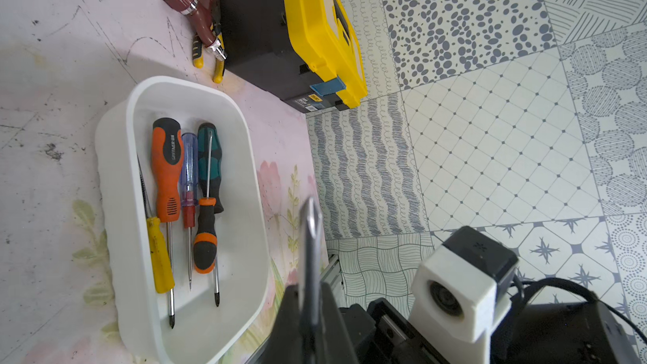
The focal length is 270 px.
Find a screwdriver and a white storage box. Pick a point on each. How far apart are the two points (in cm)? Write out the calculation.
Screwdriver: at (165, 141), depth ≈ 27.4 cm
White storage box: at (191, 346), depth ≈ 25.1 cm
Offset in the image plane ≈ 18.7 cm
Depth offset = 27.4 - 25.1 = 2.3 cm
Distance = √(offset in the image plane² + depth offset²) = √(18.7² + 2.3²) = 18.8 cm
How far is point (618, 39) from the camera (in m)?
0.559
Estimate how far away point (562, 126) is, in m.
0.591
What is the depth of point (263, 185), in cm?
48.9
